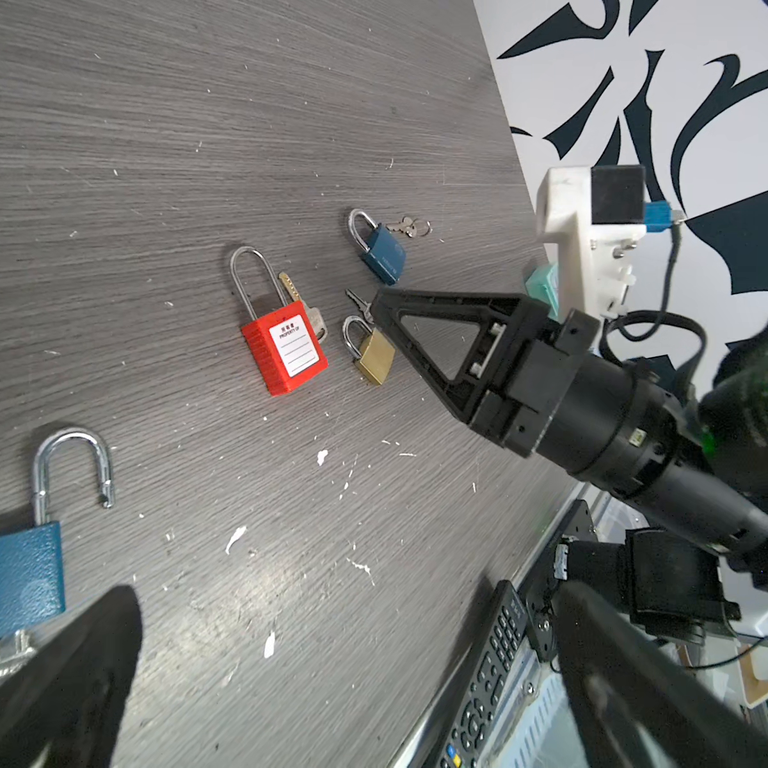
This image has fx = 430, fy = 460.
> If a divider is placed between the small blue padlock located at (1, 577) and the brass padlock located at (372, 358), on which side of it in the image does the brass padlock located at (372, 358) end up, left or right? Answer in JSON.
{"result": "right"}
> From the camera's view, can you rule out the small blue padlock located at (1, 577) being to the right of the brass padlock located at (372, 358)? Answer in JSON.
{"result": "yes"}
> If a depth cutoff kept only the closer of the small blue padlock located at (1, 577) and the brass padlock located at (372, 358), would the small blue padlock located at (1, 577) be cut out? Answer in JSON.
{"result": "no"}
